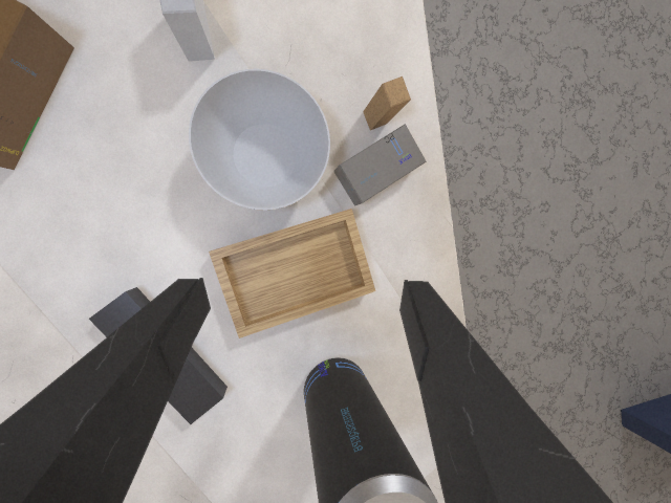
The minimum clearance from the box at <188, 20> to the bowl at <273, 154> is 3.3 centimeters.
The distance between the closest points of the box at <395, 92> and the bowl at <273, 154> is 4.3 centimeters.
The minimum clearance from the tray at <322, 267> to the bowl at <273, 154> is 1.8 centimeters.
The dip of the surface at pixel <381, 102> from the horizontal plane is 90°.
